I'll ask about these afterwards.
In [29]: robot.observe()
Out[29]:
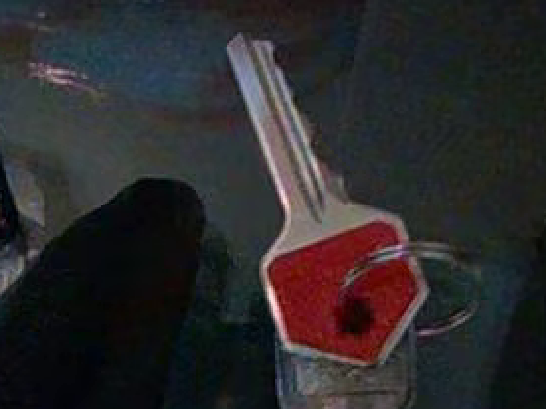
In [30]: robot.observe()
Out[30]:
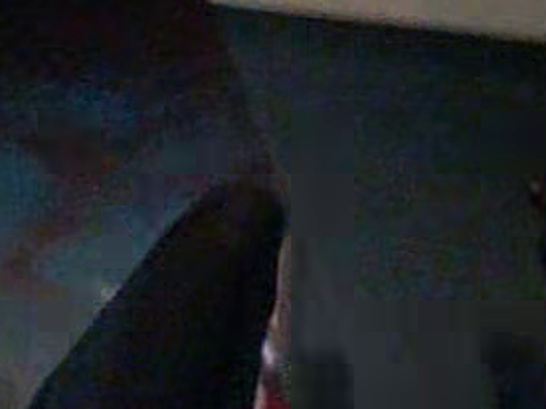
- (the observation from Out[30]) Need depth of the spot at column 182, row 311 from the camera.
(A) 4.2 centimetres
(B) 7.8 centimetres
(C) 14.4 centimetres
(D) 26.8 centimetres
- (B)
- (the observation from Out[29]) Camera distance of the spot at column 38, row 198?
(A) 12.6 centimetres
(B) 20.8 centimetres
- (A)
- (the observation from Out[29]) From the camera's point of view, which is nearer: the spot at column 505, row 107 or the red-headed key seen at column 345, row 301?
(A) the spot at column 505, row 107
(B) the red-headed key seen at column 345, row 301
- (B)
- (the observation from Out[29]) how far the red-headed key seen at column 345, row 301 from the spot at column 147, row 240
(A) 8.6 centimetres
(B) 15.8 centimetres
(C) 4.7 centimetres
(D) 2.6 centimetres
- (D)
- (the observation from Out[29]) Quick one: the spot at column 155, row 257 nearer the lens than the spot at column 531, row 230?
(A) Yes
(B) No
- (A)
